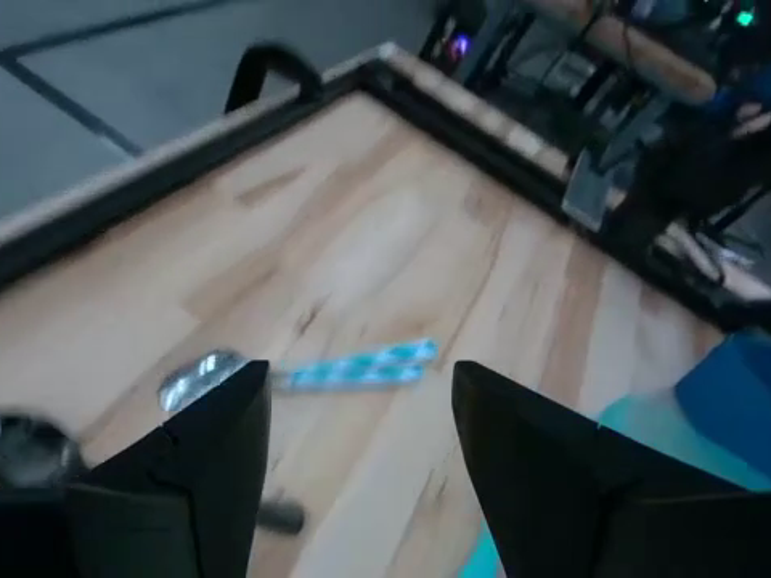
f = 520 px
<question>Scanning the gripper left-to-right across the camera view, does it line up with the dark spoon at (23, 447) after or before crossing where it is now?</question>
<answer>before</answer>
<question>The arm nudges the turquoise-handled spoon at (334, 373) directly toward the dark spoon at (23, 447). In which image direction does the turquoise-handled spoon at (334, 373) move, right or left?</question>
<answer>left</answer>
